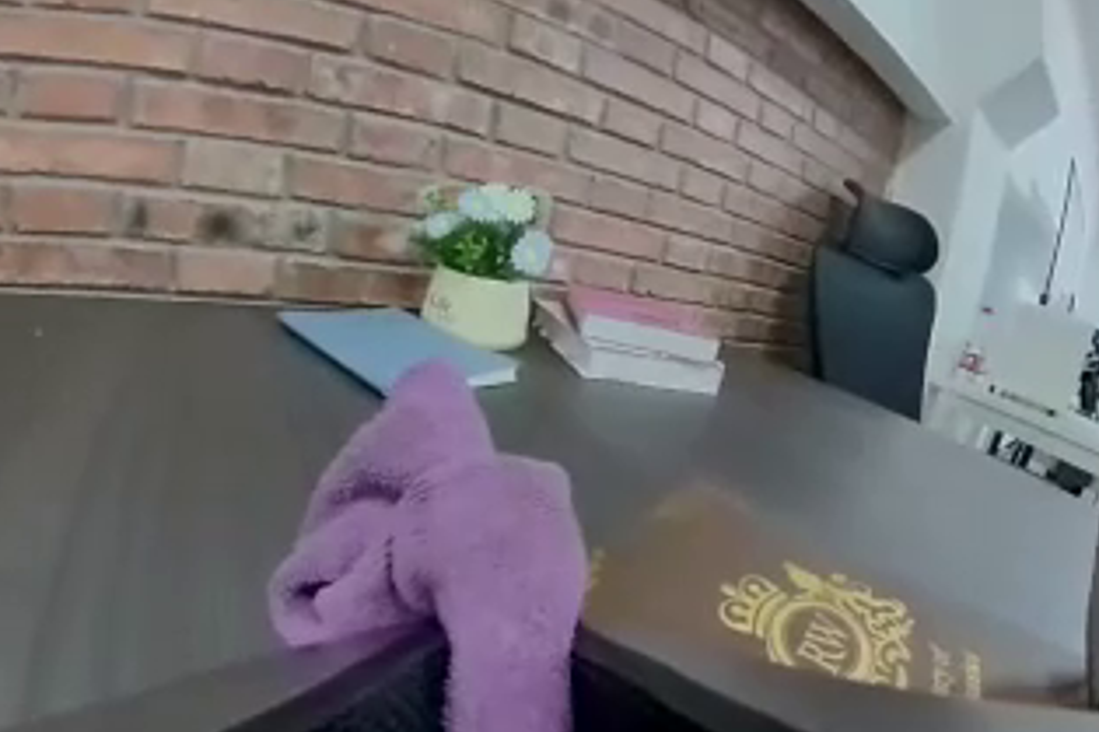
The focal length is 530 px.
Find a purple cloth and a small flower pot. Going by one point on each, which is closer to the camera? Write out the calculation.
Purple cloth: pixel (421, 523), depth ≈ 9.8 cm
Small flower pot: pixel (484, 313), depth ≈ 56.7 cm
Comparison: 9.8 < 56.7
Closer: purple cloth
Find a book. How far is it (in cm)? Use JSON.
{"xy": [376, 344], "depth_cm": 48.0}
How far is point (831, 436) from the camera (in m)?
0.51
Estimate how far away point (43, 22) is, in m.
0.39
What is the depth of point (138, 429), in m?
0.27
